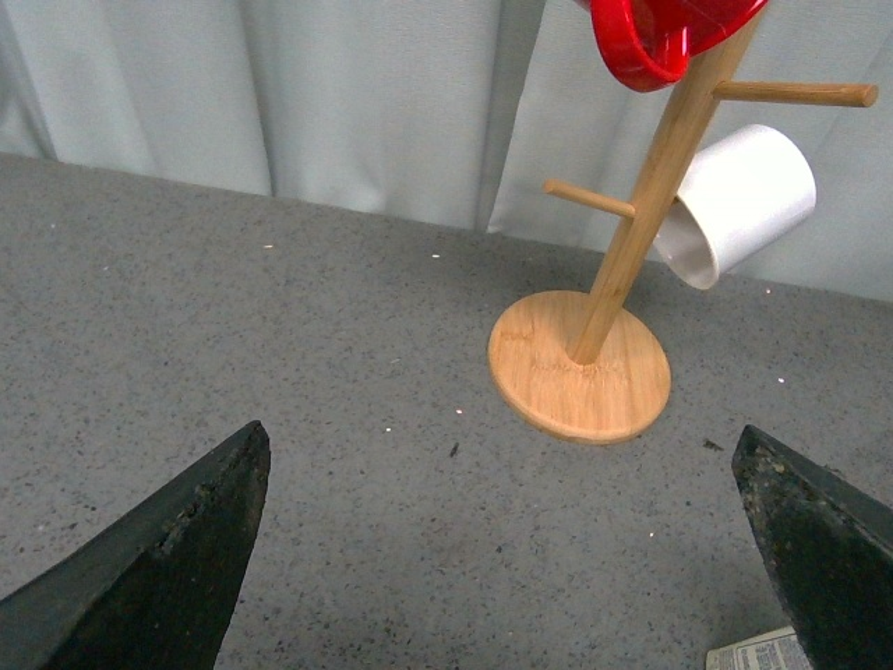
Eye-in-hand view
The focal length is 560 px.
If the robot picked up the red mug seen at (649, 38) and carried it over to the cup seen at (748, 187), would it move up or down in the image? Down
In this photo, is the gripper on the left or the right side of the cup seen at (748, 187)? Left
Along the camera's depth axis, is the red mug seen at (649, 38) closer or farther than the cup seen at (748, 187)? Closer
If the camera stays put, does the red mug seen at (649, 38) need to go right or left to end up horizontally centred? Left
